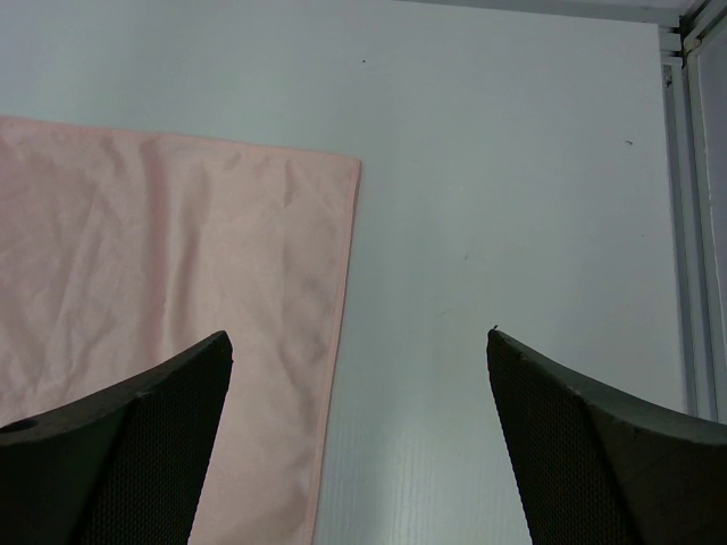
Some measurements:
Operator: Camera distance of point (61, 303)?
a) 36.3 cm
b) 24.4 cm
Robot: a
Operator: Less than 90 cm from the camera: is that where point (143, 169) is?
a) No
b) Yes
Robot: b
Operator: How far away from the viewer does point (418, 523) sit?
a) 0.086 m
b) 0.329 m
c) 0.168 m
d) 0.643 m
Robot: b
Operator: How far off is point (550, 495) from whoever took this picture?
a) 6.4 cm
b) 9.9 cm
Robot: b
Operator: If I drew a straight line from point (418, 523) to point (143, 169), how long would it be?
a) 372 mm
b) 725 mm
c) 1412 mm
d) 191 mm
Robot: a
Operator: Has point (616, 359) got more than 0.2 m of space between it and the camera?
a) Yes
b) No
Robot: a
